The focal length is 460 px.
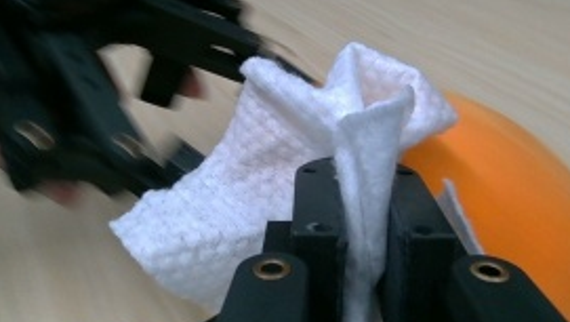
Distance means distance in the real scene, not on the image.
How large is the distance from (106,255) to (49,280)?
29mm

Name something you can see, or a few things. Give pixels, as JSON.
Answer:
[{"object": "folded white textured wipe", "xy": [324, 152]}]

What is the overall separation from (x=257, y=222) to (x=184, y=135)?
22.9 centimetres

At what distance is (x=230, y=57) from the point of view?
0.18m

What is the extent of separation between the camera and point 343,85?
11.8 centimetres

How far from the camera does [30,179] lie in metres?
0.13

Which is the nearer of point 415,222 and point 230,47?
point 415,222

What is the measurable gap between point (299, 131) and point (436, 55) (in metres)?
0.29

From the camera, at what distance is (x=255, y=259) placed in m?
0.07

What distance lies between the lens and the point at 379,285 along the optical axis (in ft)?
0.28

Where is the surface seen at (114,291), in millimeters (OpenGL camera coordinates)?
(-85, -65, -231)

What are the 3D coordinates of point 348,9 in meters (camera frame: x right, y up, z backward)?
(0.063, 0.149, -0.449)

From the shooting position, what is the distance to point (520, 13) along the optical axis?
1.347 feet

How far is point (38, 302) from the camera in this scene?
23.2 centimetres

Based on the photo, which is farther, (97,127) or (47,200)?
(47,200)

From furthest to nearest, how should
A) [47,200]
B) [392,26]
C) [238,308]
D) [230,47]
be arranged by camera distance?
[392,26], [47,200], [230,47], [238,308]

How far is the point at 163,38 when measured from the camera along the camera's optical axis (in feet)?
0.57

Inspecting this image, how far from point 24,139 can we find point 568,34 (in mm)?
410
